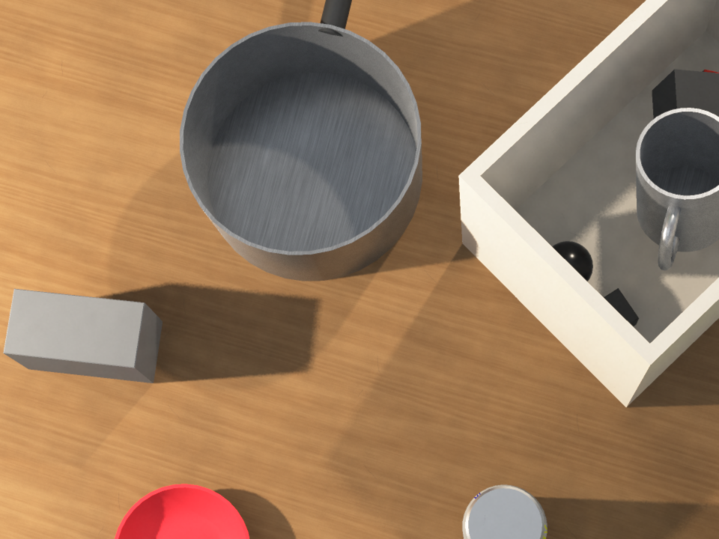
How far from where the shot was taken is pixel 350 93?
1556 mm

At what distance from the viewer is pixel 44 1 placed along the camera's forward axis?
160.1 centimetres

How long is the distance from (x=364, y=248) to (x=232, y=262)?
13.9 cm

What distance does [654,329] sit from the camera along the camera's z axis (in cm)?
149.3

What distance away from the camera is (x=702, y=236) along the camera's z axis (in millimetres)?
1370

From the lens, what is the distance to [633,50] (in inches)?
54.19

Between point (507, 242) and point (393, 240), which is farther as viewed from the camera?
point (393, 240)

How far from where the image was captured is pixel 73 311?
1.45 m

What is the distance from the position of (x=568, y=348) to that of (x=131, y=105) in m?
0.45

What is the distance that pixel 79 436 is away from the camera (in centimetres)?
151.0

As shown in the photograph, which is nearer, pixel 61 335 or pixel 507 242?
pixel 507 242

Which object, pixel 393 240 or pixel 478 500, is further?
pixel 393 240

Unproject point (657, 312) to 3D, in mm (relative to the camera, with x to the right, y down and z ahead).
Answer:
(255, 37, 1496)

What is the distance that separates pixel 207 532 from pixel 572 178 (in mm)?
439

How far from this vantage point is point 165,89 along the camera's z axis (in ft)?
5.16

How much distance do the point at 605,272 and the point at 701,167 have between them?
0.14m

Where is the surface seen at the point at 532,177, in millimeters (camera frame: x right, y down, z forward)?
(145, -78, 1465)
